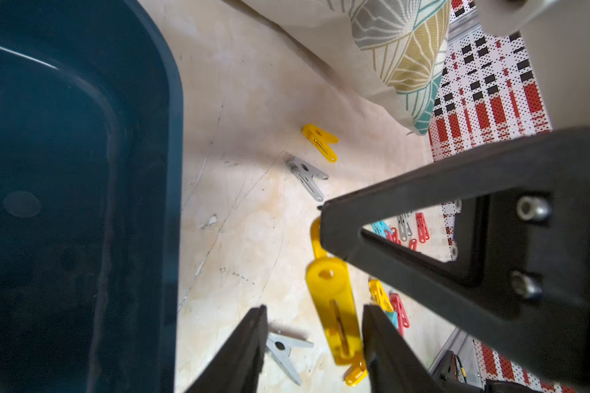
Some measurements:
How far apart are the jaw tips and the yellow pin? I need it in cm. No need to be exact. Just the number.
2

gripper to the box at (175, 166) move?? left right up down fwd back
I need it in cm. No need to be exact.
left: 6, up: 5, forward: 3

